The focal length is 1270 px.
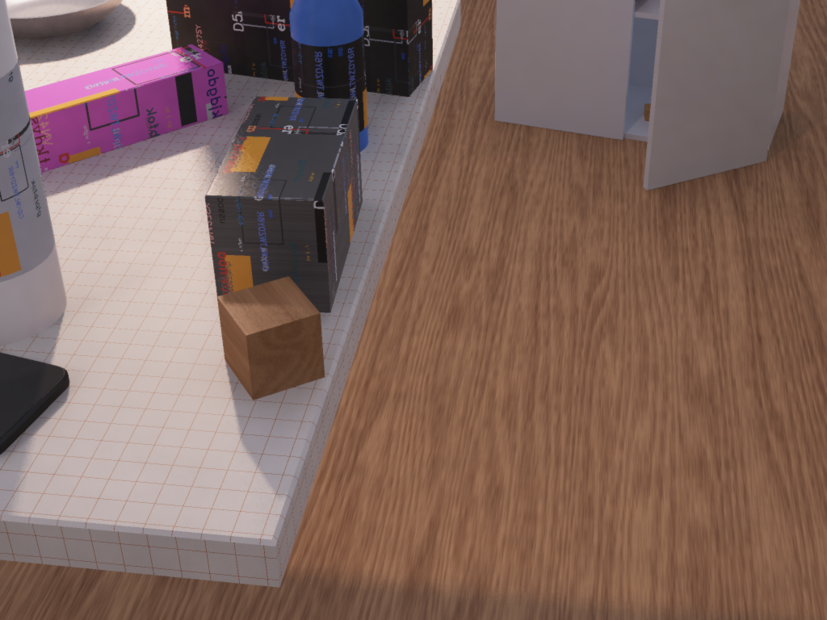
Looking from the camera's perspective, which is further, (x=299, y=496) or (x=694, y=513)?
(x=694, y=513)

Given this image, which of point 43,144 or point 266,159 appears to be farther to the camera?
point 43,144

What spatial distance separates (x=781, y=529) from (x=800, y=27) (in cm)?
179.3

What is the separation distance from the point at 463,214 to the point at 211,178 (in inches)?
58.74

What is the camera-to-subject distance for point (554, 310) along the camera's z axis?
6.785ft

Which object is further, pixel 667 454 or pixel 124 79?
pixel 667 454

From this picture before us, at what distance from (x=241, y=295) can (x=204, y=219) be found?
6.51 inches

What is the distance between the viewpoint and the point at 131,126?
90.5 centimetres

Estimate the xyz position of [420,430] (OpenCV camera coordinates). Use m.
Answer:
(0.010, 0.173, 1.817)

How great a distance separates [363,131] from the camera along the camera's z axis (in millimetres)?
891

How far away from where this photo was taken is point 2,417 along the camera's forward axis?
637 millimetres

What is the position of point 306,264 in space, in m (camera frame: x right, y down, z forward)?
(-0.060, -0.025, 0.708)

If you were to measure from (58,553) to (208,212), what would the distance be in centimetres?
20.3

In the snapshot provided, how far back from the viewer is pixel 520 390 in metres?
1.891

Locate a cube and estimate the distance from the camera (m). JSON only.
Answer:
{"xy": [271, 337], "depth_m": 0.644}

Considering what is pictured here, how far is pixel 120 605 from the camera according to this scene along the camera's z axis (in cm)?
154.8

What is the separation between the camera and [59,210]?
83.3cm

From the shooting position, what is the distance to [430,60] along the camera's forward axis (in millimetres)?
1006
